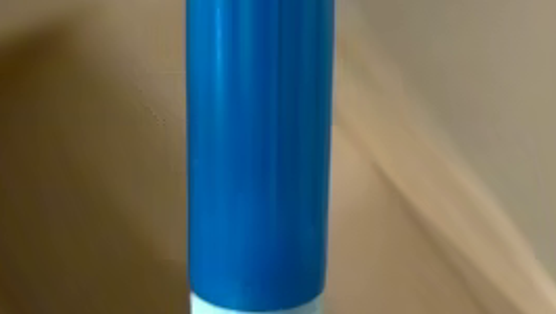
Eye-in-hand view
The z-distance from the camera to the spot at pixel (78, 80) is 235 mm.
From the viewpoint of this photo, the spot at pixel (72, 227) is 234 mm away.
Between the spot at pixel (287, 266) and the spot at pixel (11, 210), the more distant from the lens is the spot at pixel (11, 210).
The spot at pixel (53, 11) is at a depth of 222 mm.
The straight-line distance between the spot at pixel (72, 227) and the spot at pixel (53, 11) is 72 mm.
